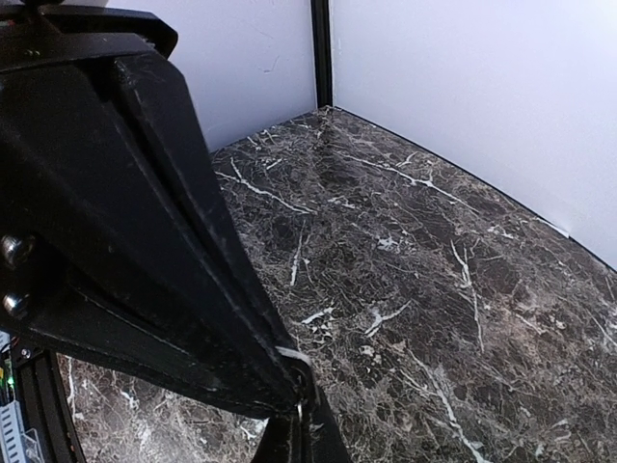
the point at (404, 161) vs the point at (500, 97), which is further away point at (404, 161)
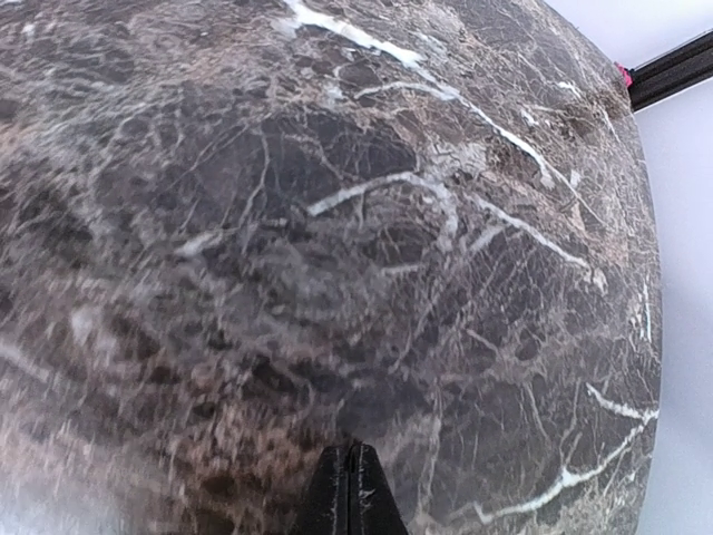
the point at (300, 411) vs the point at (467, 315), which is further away point at (467, 315)
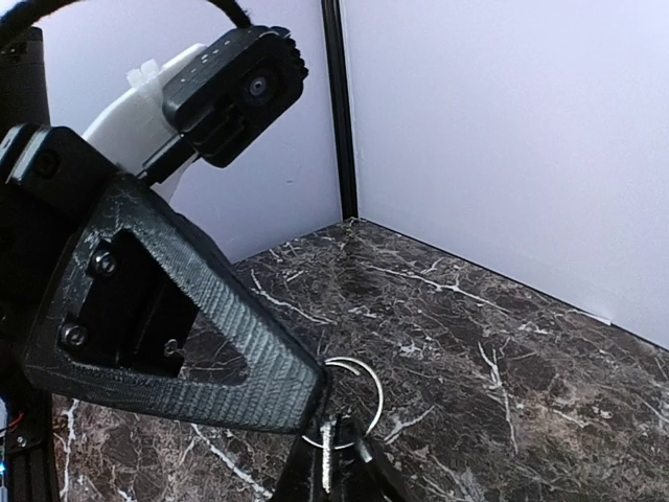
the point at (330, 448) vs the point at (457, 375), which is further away point at (457, 375)
